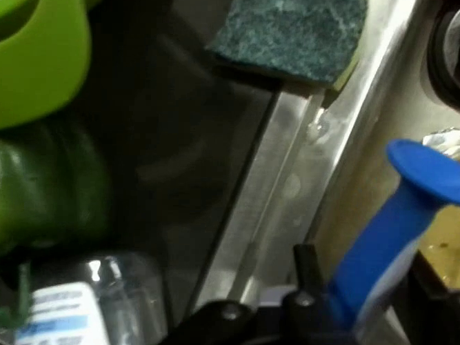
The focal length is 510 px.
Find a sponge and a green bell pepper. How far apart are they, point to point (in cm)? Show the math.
Sponge: pixel (290, 34), depth ≈ 23.5 cm
Green bell pepper: pixel (16, 181), depth ≈ 21.8 cm
Difference in the image plane ≈ 13.7 cm
Depth difference = 23.5 - 21.8 = 1.7 cm
Straight-line distance = √(difference in the image plane² + depth difference²) = √(13.7² + 1.7²) = 13.8 cm
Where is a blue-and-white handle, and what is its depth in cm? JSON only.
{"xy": [440, 184], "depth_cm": 13.9}
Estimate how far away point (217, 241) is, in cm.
26.9
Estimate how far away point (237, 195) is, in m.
0.263
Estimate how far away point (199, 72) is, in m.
0.266
